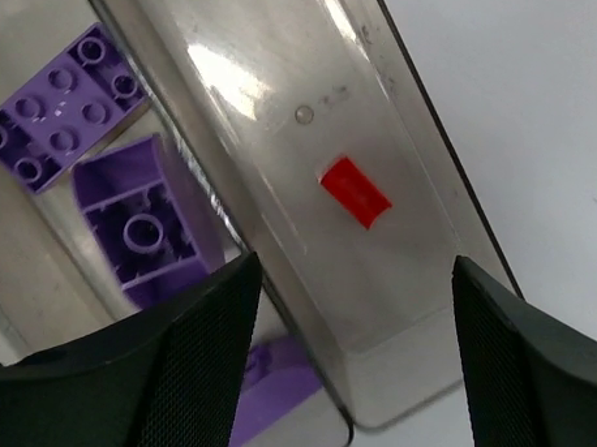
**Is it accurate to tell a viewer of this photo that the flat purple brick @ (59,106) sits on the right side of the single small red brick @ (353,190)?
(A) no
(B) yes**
A

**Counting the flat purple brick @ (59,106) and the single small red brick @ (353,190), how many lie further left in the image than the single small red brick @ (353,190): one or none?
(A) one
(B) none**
A

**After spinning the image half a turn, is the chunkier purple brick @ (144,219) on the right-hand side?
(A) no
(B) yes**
B

